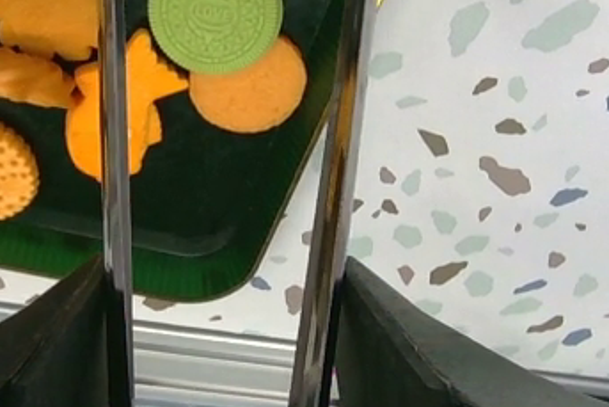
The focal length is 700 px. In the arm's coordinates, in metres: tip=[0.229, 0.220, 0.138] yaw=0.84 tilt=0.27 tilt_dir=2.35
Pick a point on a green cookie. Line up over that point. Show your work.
Green cookie: at (213, 6)
Going straight down, the gripper lands at: (221, 55)
Gap right in the picture ≈ -0.003 m
Gap up in the picture ≈ 0.016 m
Picture right, in the arm's axes = (cos(yaw), sin(yaw)) = (cos(0.84), sin(0.84)) = (0.667, 0.745)
Picture up, in the arm's axes = (-sin(yaw), cos(yaw)) = (-0.745, 0.667)
Move = gap right × picture right + gap up × picture up = -0.003 × (0.667, 0.745) + 0.016 × (-0.745, 0.667) = (-0.014, 0.008) m
Target = tip + move = (0.229, 0.220) + (-0.014, 0.008) = (0.215, 0.228) m
Distance to move = √((-0.014)² + 0.008²) = 0.016 m
Lined up already (within 0.02 m)? 0.016 < 0.02, so yes
